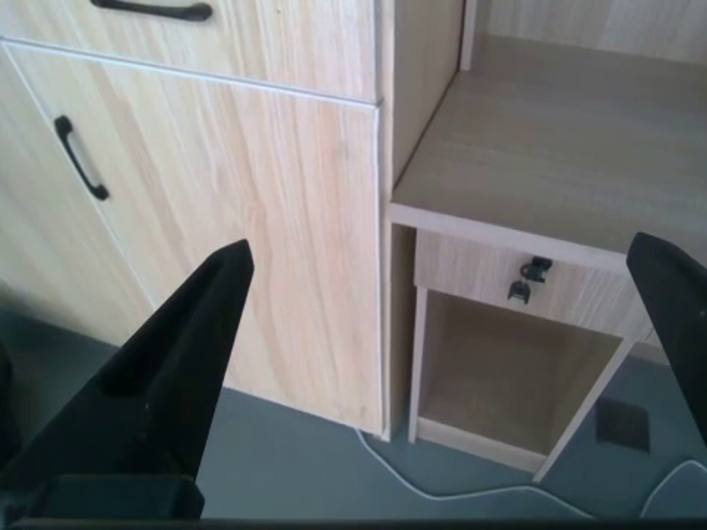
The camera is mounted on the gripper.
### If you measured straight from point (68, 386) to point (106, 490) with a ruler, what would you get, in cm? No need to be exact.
It's about 117 centimetres.

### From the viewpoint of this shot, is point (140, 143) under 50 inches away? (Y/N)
Y.

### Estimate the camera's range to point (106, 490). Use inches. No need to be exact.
Approximately 3 inches.

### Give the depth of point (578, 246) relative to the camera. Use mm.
464 millimetres from the camera.

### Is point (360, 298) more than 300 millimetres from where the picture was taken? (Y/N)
Y.

